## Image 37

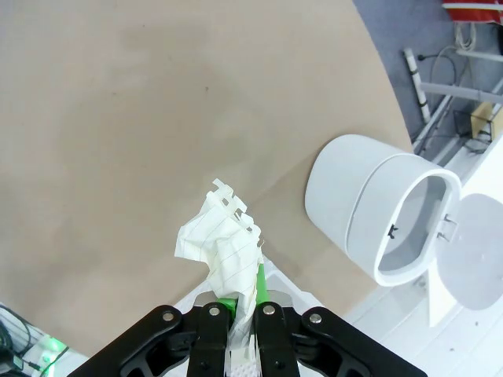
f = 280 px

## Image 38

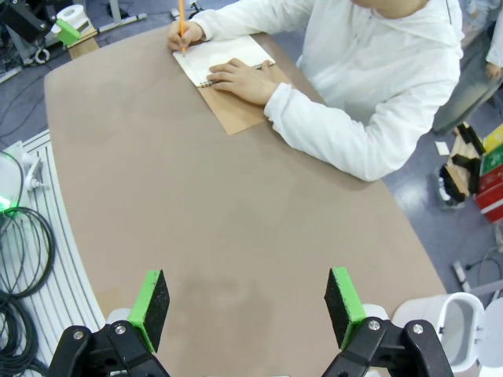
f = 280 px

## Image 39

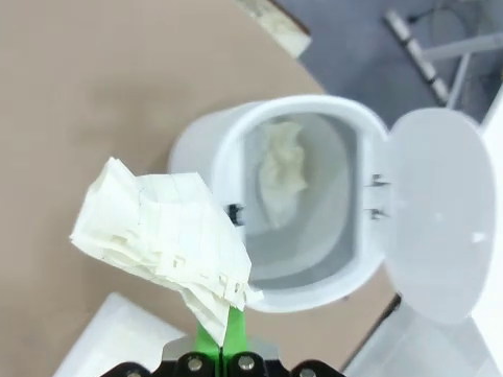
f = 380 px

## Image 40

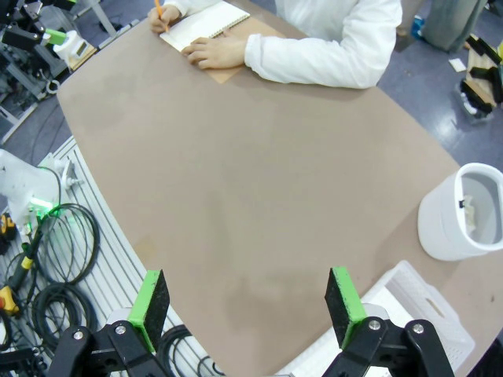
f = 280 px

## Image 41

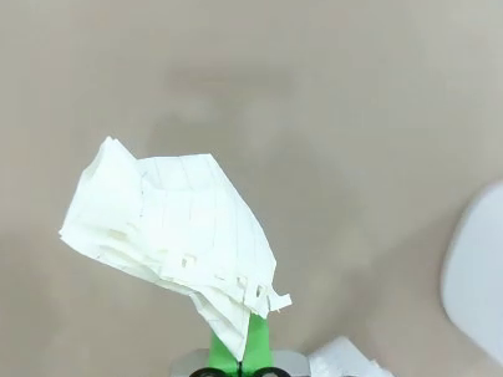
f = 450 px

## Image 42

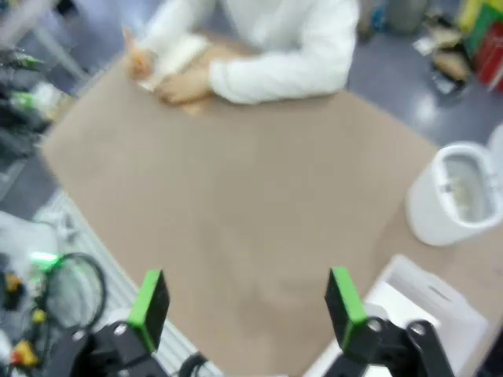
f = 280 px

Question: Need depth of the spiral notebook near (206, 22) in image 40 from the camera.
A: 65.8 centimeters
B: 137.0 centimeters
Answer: A

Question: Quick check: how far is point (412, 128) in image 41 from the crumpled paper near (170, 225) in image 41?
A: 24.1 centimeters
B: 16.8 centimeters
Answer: A

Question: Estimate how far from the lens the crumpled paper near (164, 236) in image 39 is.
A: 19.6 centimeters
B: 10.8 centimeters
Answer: B

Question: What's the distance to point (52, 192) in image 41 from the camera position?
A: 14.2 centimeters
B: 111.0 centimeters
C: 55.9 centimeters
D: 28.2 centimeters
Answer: D

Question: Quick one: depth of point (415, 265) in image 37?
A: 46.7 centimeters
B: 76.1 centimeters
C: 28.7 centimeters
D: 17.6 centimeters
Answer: C

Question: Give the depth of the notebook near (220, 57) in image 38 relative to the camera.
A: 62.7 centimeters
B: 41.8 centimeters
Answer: A

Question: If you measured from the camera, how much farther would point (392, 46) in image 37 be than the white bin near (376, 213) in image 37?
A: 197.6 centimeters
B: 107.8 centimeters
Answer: B

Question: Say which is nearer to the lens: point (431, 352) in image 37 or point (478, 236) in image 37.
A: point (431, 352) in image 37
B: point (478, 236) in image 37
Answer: B

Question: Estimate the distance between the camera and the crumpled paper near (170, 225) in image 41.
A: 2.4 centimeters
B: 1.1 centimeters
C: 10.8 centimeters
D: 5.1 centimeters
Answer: C

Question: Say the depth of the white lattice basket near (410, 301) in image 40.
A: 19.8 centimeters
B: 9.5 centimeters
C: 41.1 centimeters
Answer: C

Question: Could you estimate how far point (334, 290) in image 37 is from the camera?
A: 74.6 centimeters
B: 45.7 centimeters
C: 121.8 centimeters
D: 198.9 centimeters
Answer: B

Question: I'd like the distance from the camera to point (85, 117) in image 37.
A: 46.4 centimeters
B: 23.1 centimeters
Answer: B

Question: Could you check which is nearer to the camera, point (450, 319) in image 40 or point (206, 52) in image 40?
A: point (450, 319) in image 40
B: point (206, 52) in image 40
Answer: A

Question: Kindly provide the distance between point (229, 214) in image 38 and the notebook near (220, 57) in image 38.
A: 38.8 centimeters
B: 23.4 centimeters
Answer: A

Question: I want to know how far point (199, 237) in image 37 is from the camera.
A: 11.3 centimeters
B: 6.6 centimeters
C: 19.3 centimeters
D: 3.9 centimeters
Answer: A

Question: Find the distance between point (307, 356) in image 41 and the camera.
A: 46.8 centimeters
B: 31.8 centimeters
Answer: B

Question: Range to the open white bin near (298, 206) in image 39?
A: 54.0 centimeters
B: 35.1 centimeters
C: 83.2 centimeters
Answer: B

